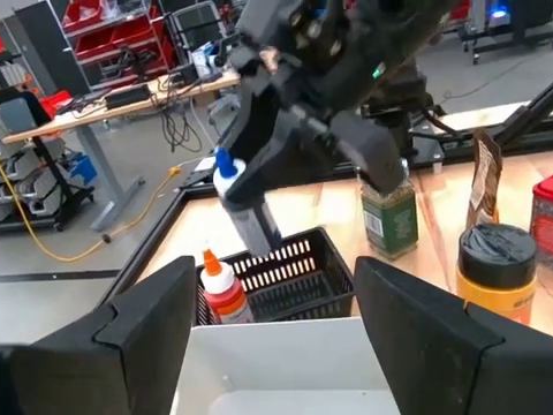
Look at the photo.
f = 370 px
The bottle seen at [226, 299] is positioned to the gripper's left.
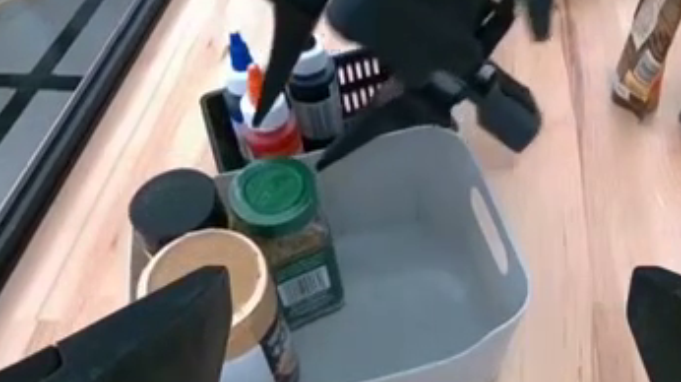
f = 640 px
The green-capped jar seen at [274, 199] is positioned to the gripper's left.
